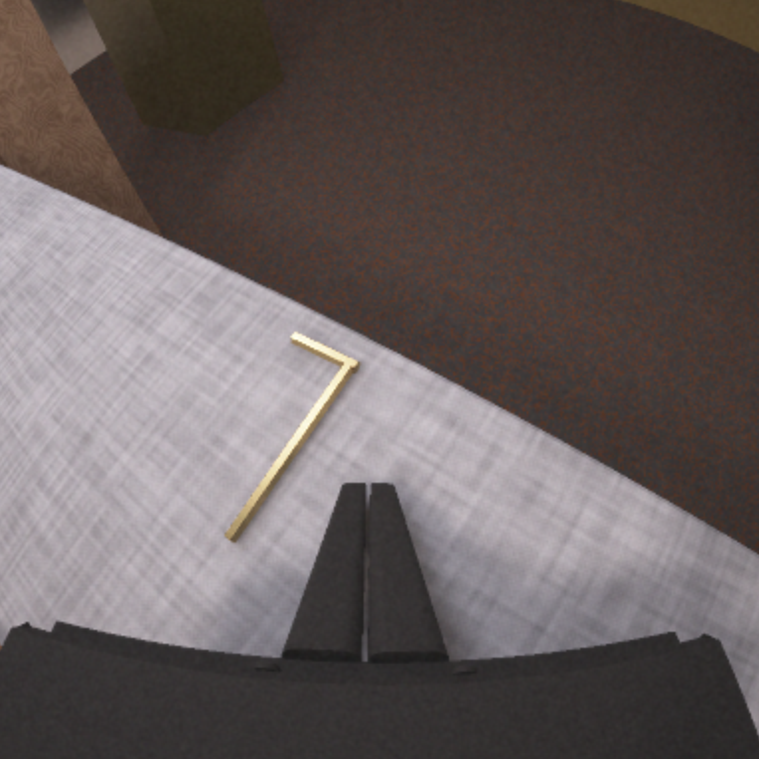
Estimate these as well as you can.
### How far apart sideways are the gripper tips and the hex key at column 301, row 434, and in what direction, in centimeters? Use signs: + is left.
2

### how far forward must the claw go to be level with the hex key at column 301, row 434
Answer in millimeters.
16

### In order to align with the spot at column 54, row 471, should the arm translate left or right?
left

